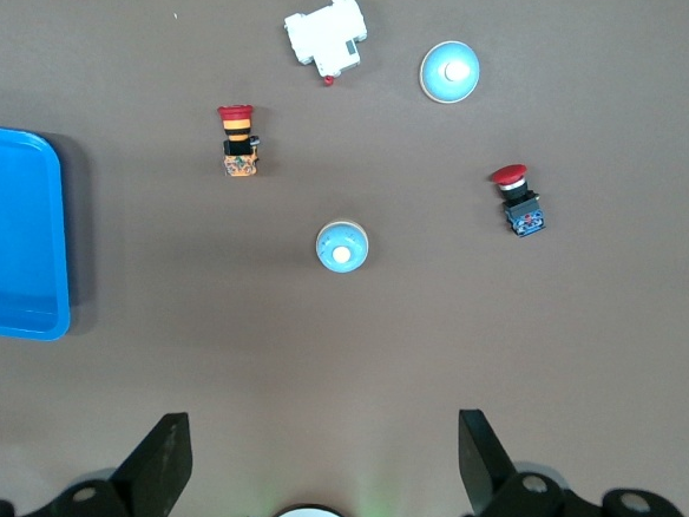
The range from the camera to point (x=104, y=188) is 557 mm.
The 3D distance between point (x=557, y=149) and point (x=279, y=272) comes to 360 mm.
Behind point (x=64, y=516), at a greater camera distance, sits point (x=584, y=446), by 532 mm.
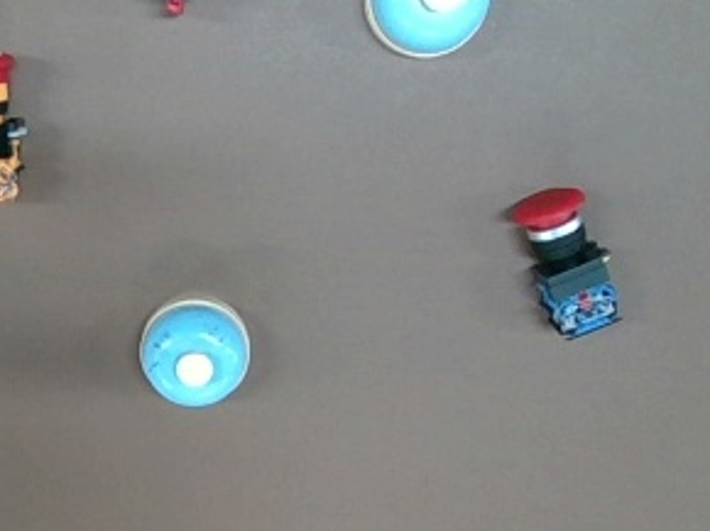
The range from the camera to point (x=67, y=475) is 554 mm.
The 3D distance between point (x=596, y=79) and point (x=601, y=243) comes to 90 mm.
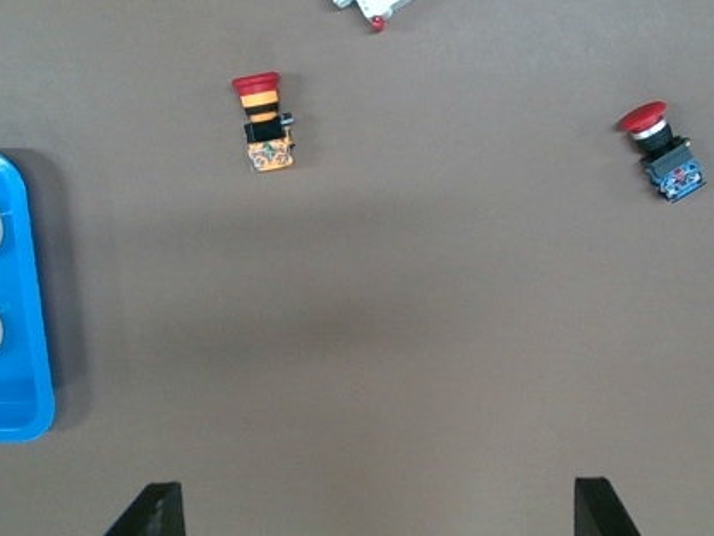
The range from the camera to point (x=127, y=529) is 132 mm.
The 3D distance between point (x=0, y=157) and point (x=414, y=255) comes to 351 mm.
